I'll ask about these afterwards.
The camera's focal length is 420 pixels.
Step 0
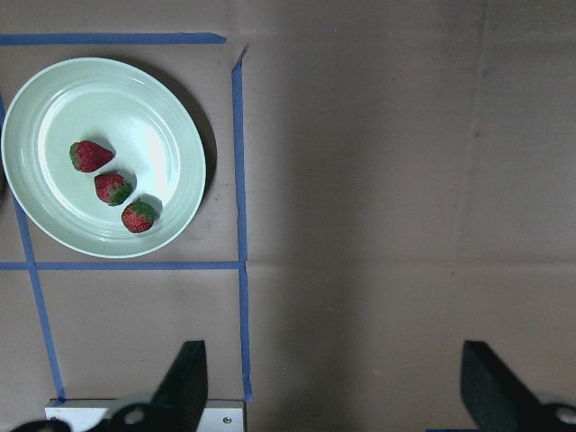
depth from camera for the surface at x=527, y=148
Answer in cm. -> about 43.8 centimeters
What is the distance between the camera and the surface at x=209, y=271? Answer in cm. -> about 47.6 centimeters
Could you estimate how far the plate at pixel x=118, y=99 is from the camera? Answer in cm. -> about 40.6 centimeters
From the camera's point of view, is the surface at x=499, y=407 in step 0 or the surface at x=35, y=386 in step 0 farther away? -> the surface at x=35, y=386 in step 0
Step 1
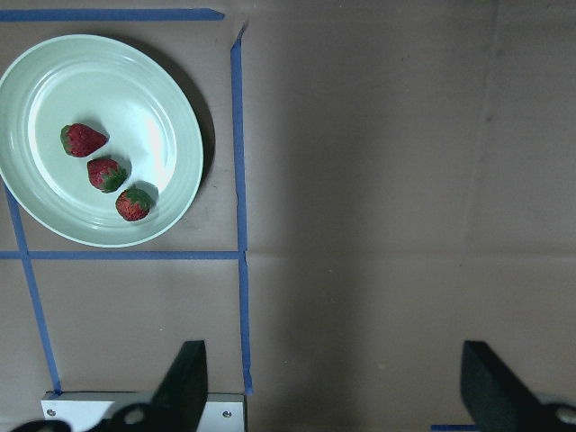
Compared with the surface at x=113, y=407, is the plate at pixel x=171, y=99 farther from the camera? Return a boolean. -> false
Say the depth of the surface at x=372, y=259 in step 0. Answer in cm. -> about 47.5 centimeters
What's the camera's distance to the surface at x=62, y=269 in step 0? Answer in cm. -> about 47.3 centimeters
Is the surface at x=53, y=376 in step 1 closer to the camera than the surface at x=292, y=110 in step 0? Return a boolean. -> false
